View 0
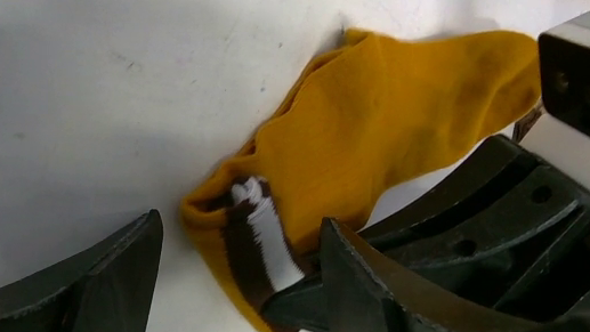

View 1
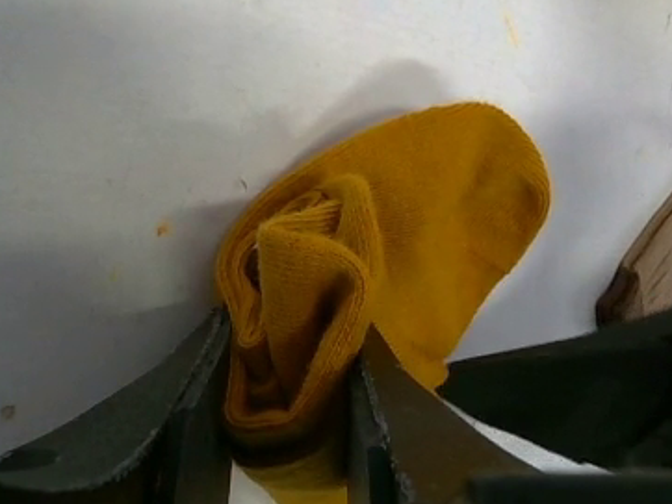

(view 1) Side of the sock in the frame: right.
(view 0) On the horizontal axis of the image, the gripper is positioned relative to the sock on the left.
